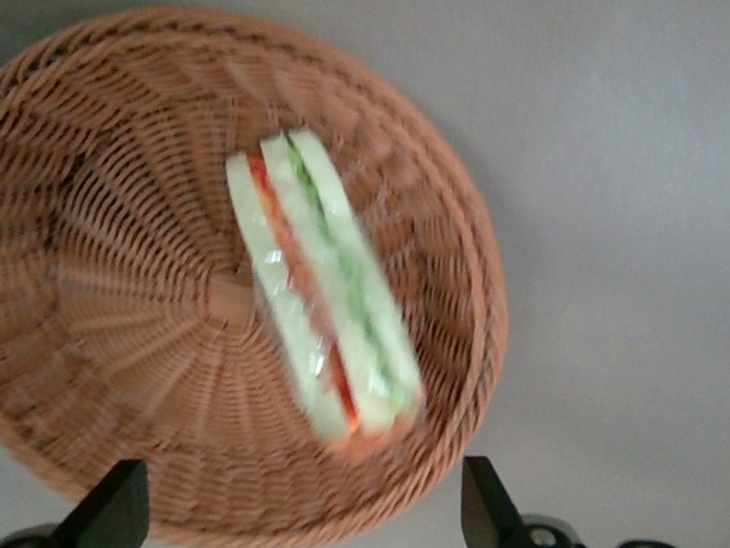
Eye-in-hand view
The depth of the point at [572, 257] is 306 mm.
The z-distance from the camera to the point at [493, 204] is 299 mm.
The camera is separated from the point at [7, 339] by 303 mm.
